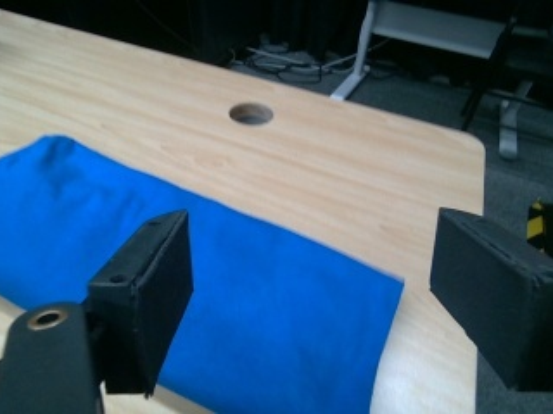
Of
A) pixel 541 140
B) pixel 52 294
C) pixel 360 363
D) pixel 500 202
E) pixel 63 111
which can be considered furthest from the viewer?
pixel 541 140

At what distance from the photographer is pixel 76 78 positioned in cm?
45.3

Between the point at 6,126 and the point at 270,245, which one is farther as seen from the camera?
the point at 6,126

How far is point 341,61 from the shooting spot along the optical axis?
6.834ft

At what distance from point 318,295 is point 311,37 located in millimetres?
2140

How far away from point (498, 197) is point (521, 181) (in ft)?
0.545

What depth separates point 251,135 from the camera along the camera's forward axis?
15.48 inches

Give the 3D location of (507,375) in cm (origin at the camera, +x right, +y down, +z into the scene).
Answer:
(4.5, 3.3, 7.2)

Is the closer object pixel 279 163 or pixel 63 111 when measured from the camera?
pixel 279 163

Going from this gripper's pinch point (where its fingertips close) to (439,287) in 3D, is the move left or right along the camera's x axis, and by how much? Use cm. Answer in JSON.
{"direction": "right", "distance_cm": 3.3}

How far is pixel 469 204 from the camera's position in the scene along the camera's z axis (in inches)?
13.40

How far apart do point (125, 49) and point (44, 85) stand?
0.132m

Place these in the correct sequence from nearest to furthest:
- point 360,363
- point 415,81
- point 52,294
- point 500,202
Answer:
1. point 360,363
2. point 52,294
3. point 500,202
4. point 415,81

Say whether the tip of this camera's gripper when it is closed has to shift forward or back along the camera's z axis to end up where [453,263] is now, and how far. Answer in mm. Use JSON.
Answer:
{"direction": "back", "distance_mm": 22}

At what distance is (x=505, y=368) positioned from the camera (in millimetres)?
73

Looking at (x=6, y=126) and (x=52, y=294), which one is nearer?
(x=52, y=294)

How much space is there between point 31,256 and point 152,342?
0.784ft

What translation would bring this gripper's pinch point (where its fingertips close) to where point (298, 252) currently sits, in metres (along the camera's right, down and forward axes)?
(0.007, 0.026, 0.155)

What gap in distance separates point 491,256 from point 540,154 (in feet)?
6.458

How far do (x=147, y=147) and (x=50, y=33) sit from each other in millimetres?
337

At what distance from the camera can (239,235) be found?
282 mm

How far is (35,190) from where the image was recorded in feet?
0.947

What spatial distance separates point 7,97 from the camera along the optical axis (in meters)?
0.410

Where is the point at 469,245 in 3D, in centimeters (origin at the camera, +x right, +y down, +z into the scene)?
(4.3, 0.9, 8.4)

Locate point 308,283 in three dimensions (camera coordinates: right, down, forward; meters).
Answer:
(0.021, 0.051, 0.250)

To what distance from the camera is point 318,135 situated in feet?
1.323

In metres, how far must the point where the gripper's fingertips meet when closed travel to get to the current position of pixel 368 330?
0.140
